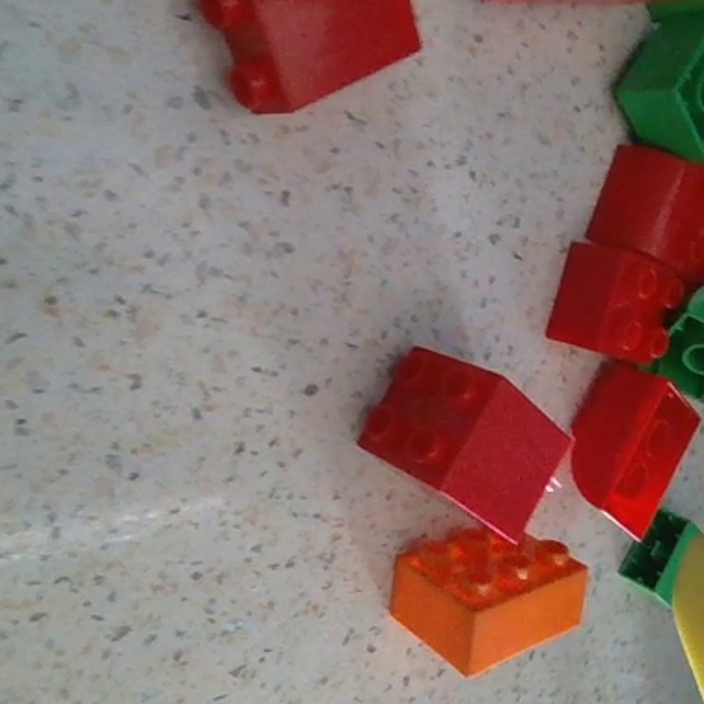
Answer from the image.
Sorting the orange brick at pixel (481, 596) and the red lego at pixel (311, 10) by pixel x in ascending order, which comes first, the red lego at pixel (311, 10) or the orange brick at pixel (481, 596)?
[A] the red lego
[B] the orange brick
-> A
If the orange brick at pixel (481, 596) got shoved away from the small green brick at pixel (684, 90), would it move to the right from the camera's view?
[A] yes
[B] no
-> B
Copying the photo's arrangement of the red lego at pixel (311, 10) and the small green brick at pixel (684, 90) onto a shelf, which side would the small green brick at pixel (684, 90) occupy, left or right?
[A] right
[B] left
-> A
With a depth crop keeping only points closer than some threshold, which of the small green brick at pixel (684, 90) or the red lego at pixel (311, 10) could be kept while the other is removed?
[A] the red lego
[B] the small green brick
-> A
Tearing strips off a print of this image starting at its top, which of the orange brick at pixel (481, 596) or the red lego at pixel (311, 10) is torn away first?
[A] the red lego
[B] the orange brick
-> A
